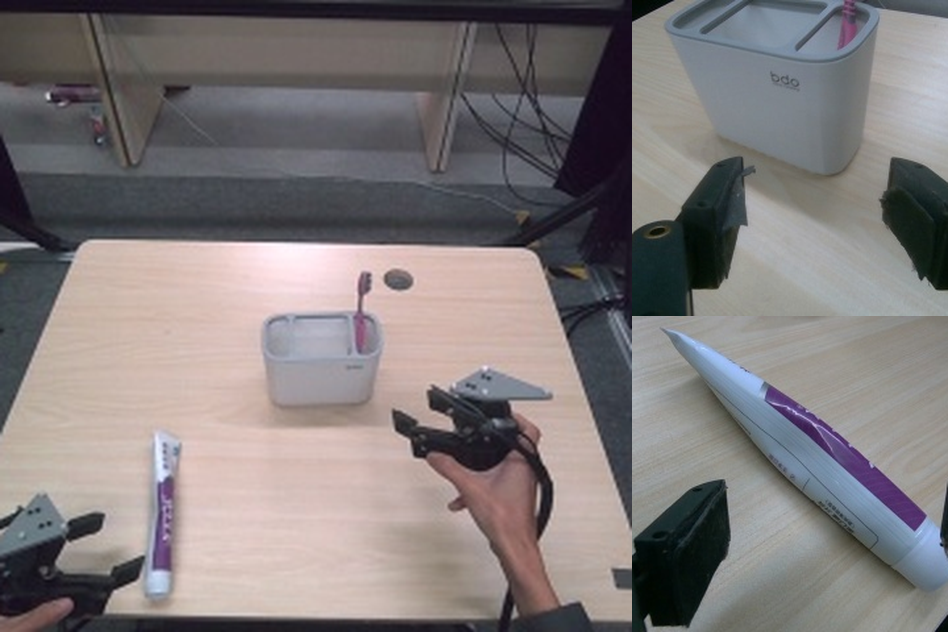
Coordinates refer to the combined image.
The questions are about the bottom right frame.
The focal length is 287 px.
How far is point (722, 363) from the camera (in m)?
0.15
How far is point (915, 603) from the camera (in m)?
0.14
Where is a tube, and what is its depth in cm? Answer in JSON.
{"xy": [823, 461], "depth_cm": 13.8}
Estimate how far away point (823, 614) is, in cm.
12.6
